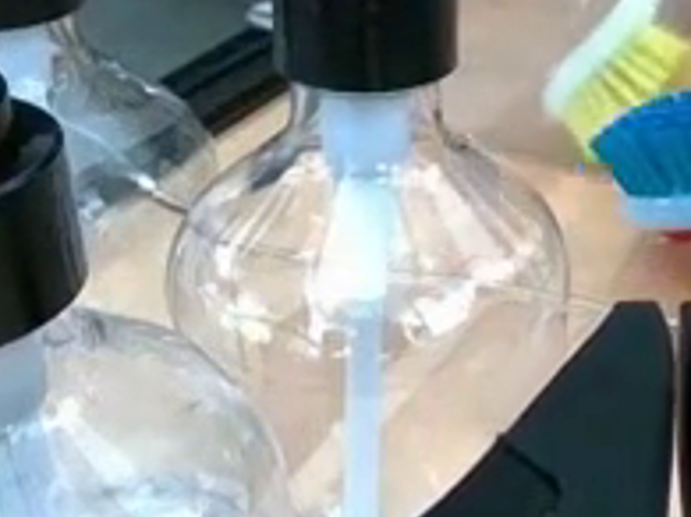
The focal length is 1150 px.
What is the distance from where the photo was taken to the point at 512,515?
0.07m

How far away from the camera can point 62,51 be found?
232mm

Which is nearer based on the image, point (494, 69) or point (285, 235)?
point (285, 235)

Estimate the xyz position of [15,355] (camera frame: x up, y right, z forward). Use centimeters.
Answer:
(-1.1, -3.7, 14.4)

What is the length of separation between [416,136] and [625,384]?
0.393 ft

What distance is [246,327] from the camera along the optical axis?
0.20 meters

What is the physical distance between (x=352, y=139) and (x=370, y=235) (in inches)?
0.68

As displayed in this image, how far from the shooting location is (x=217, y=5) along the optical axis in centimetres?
308.9

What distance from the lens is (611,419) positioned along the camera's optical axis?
7.8 cm

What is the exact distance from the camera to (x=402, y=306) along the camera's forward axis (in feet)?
0.67

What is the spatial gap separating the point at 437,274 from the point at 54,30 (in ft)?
0.29

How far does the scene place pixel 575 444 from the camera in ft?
0.24

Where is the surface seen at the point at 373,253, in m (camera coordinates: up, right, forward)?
(0.001, 0.006, 0.200)

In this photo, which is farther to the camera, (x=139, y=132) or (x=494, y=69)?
(x=494, y=69)

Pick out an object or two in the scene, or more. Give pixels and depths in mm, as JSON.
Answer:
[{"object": "bottles", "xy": [352, 185], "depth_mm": 199}]

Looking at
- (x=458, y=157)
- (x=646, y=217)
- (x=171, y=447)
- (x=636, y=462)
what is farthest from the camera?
(x=646, y=217)

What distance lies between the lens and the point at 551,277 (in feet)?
0.69

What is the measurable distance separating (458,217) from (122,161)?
8.2cm
